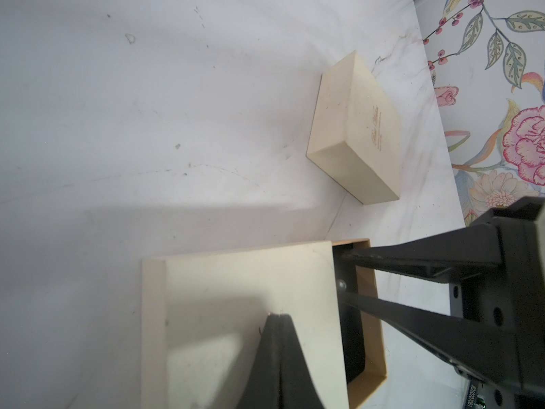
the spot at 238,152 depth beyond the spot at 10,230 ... 0.062 meters.
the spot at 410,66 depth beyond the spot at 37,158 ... 0.326 meters.
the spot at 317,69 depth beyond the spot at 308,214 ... 0.036 meters.
